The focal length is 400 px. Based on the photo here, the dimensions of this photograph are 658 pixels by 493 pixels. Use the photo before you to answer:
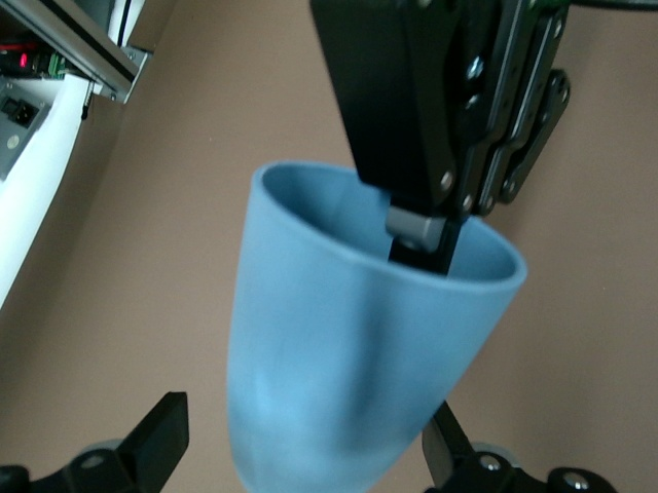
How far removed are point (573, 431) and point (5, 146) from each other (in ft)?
2.43

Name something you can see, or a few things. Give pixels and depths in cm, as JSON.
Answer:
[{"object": "cup", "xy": [349, 358], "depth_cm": 12.8}]

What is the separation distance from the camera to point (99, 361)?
457 mm

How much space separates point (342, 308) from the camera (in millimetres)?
122

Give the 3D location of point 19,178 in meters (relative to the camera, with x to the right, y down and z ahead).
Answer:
(-0.396, -0.092, 0.500)

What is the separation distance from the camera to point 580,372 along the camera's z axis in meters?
0.40

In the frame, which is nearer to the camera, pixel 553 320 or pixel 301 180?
pixel 301 180

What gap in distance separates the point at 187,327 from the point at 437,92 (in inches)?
15.86

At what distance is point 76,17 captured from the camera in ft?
1.36

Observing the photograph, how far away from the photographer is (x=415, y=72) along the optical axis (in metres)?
0.12

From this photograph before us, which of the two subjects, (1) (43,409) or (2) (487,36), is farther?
(1) (43,409)

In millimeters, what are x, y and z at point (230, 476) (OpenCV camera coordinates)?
(-109, 242, 424)

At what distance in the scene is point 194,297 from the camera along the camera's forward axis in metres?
0.46

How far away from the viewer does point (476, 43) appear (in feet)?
0.43

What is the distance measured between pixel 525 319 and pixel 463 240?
11.62 inches

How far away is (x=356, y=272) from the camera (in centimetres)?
11.5

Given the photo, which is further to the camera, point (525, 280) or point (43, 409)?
point (43, 409)
